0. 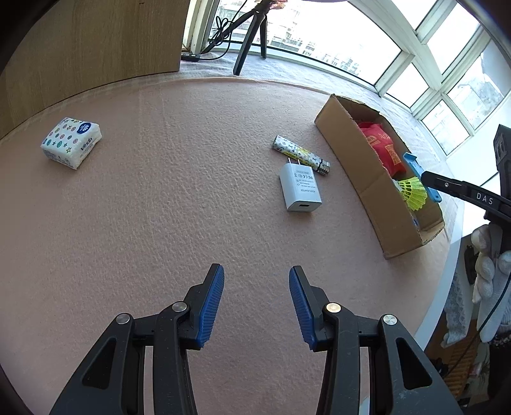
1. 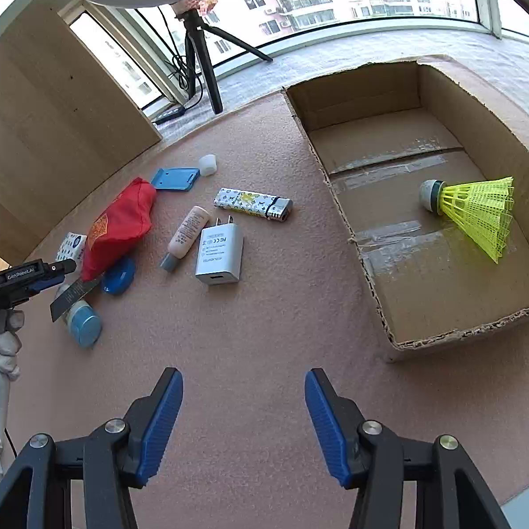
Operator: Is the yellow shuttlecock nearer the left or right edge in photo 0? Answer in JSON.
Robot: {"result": "right"}
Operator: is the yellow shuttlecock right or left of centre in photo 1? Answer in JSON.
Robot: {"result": "right"}
